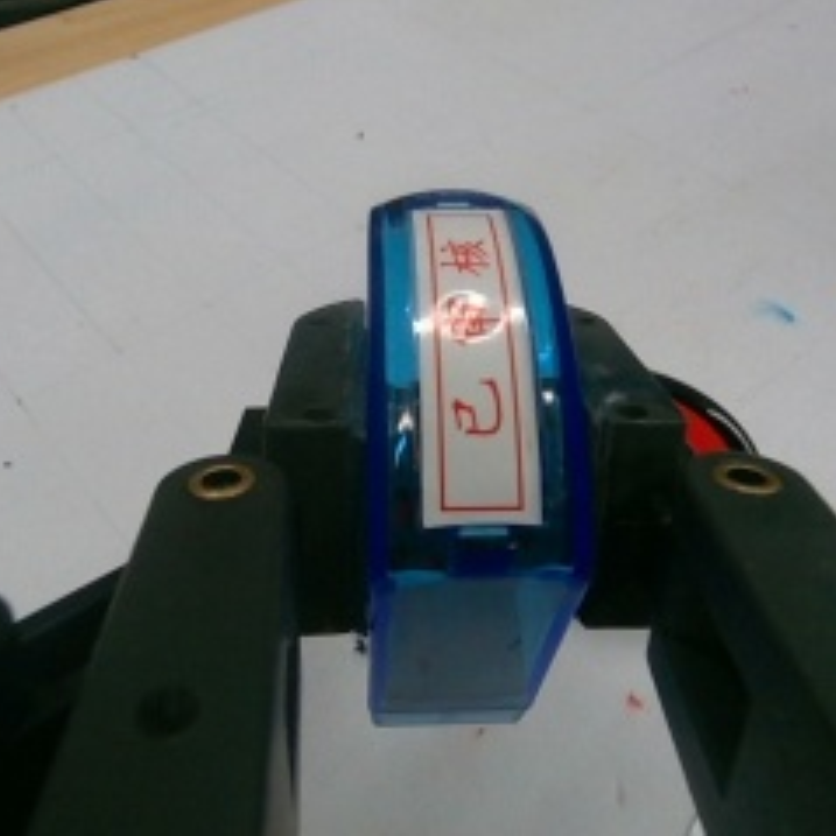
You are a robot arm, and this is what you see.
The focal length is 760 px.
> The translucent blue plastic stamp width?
0.025 m
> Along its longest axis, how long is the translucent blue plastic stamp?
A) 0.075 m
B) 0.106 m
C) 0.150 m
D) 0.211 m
A) 0.075 m
